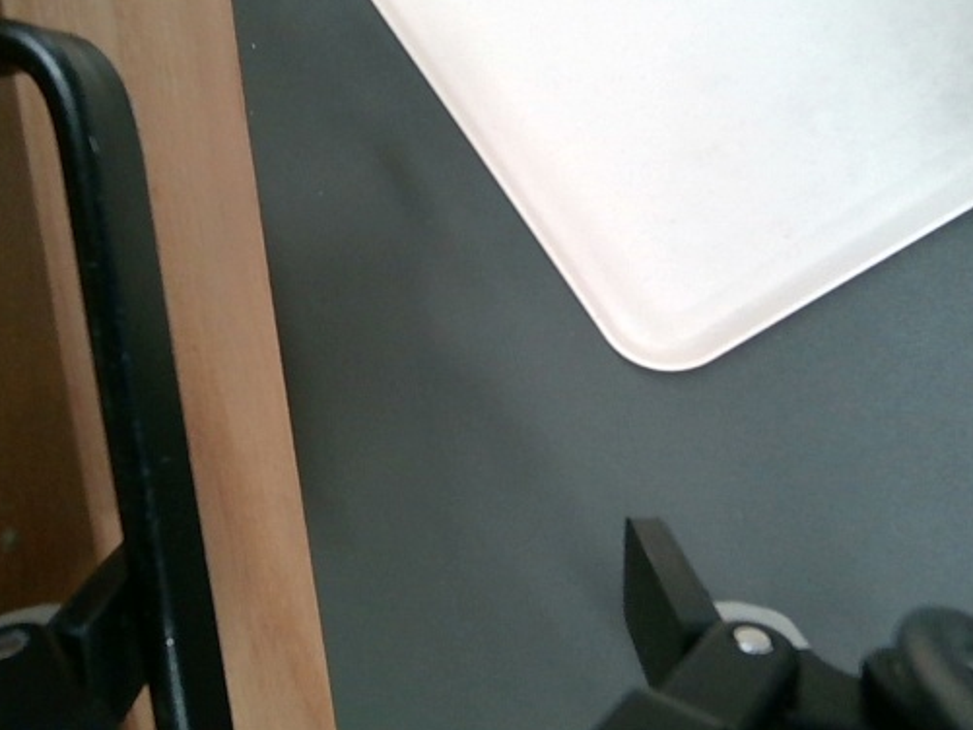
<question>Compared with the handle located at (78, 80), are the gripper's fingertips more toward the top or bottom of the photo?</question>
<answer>Bottom.</answer>
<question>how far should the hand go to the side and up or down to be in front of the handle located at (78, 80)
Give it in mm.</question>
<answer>47 mm to the left; 88 mm up.</answer>
